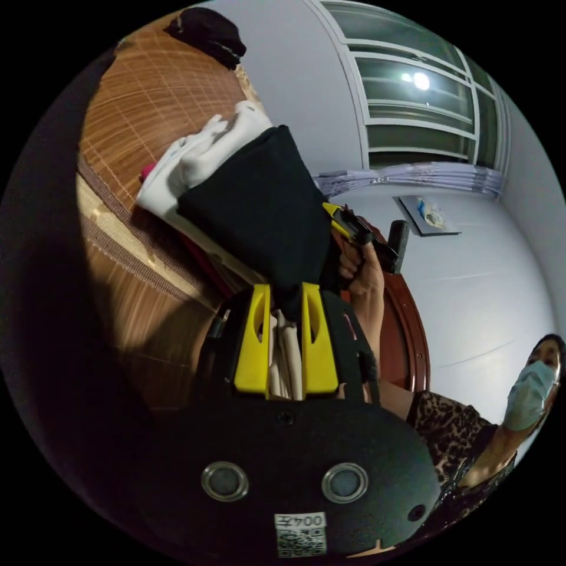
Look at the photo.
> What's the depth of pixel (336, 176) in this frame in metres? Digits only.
1.32
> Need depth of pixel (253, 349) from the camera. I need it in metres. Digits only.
0.08
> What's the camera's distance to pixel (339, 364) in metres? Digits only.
0.07
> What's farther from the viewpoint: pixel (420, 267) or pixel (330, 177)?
pixel (330, 177)
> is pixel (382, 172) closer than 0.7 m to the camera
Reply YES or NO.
NO
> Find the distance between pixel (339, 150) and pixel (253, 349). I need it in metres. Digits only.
1.84
